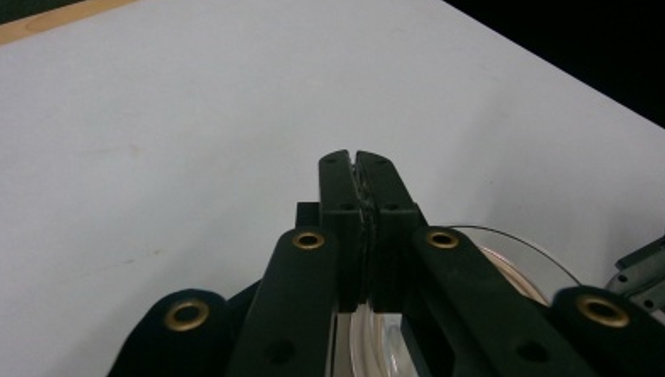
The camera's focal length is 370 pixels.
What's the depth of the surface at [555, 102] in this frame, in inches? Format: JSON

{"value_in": 16}

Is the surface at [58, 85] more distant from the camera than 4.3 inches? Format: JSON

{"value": true}

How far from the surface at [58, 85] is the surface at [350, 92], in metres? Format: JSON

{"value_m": 0.21}

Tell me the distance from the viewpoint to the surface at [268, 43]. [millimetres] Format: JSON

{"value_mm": 324}

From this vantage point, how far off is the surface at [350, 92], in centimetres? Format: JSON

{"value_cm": 32}

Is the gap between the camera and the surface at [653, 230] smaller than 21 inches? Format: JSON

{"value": true}

